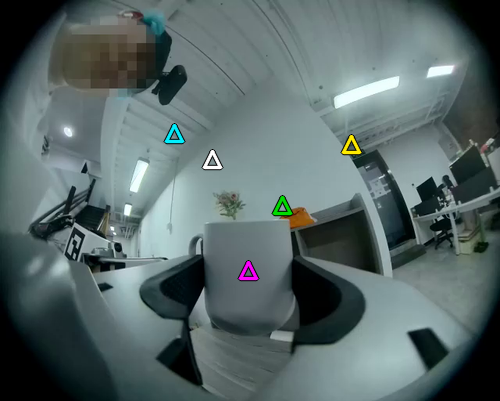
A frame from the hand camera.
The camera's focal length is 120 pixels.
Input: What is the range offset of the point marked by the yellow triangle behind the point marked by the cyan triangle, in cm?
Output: ~33.0 cm
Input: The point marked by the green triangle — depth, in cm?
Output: ~59.8 cm
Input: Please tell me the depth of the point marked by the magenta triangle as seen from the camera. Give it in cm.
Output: ~6.4 cm
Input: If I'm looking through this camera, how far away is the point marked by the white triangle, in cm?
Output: ~112.9 cm
